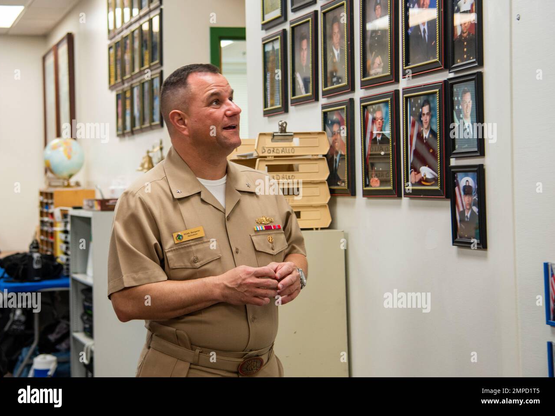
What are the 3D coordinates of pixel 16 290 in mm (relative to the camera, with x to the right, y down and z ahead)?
(-1839, 580, 4277)

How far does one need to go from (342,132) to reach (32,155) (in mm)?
7809

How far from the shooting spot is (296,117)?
341cm

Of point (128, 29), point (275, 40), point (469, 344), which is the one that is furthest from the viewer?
point (128, 29)

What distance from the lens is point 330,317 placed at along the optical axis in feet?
9.71

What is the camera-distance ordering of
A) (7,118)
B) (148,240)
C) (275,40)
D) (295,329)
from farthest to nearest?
(7,118)
(275,40)
(295,329)
(148,240)

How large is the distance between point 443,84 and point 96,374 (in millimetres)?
2647

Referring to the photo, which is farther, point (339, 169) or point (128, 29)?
point (128, 29)

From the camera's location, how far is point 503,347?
2092 mm

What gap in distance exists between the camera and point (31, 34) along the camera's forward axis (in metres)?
9.58

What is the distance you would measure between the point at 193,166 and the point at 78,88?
678 cm

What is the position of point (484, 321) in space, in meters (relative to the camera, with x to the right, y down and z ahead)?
(0.74, 0.41, 2.17)

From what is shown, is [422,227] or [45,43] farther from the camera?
[45,43]

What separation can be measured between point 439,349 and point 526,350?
18.0 inches

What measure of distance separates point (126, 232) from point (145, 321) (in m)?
0.41

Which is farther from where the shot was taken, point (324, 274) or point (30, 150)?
point (30, 150)

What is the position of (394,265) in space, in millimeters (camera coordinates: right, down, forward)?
(510, 253, 2645)

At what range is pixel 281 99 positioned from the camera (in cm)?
351

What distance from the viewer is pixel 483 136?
2.13 metres

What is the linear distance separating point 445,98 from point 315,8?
3.90 ft

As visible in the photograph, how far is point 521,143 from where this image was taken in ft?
6.52

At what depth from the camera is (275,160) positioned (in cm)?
298
